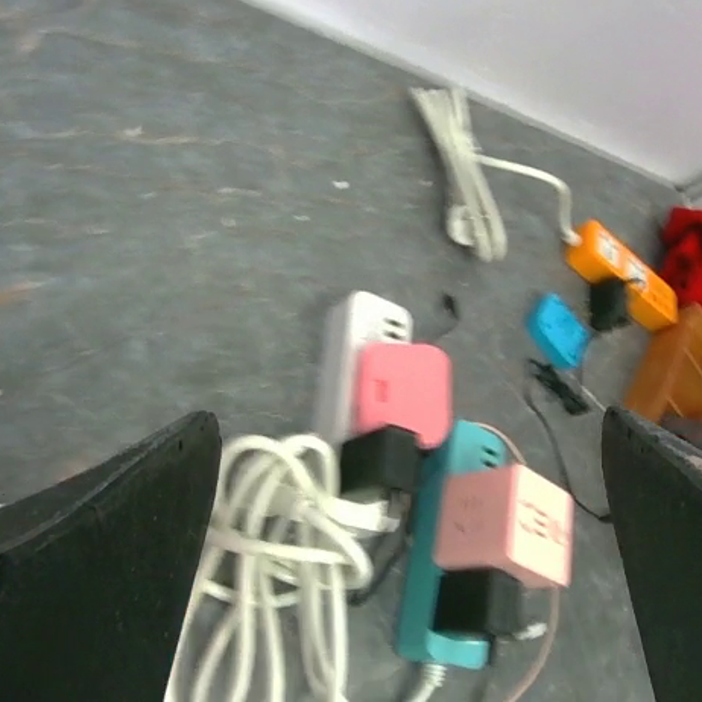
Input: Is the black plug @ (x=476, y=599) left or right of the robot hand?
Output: right
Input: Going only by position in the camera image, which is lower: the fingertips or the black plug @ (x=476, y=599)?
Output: the black plug @ (x=476, y=599)
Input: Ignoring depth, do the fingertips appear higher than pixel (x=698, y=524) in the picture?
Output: yes
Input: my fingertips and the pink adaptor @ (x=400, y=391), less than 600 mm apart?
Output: yes
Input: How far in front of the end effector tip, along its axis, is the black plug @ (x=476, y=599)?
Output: about 44 mm
